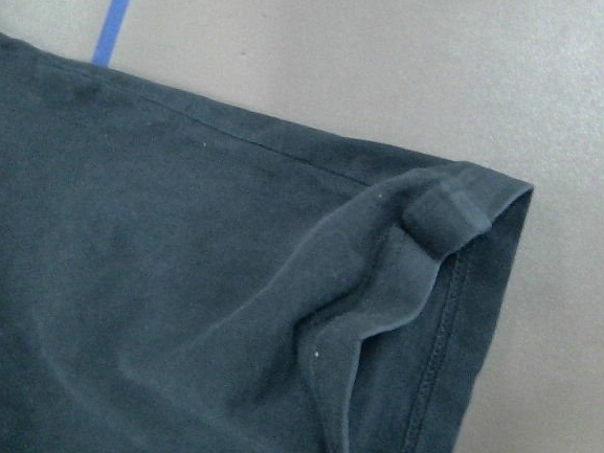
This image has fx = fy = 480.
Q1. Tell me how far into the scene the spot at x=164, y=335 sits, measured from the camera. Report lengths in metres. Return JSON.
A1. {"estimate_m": 0.20}

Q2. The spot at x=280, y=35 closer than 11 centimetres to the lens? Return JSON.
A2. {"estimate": false}

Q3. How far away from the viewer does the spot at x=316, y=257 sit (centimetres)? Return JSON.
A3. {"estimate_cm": 18}

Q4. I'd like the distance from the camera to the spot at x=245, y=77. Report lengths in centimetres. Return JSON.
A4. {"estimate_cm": 23}

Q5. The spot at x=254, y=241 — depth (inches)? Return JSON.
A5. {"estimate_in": 8}

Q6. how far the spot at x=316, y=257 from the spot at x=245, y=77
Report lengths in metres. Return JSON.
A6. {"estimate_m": 0.10}

